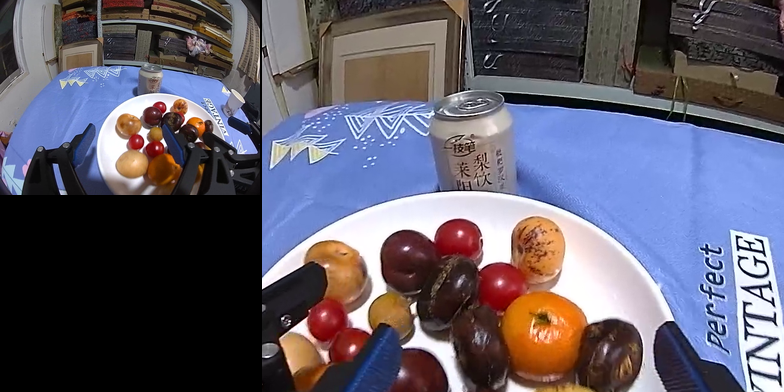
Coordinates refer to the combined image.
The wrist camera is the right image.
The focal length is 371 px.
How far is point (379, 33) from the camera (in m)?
1.107
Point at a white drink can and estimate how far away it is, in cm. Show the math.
Position in the image: (474, 150)
Endpoints: (431, 145), (512, 139)
Apparent size = √((512 − 431)² + (145 − 139)²) = 81 px
Real size ≈ 6.1 cm
Depth = focal length × real size ÷ apparent size = 371 × 6.1 ÷ 81 = 27.9 cm
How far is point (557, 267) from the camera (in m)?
0.218
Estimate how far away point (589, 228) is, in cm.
23.1
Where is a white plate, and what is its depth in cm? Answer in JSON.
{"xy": [646, 299], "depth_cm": 19.0}
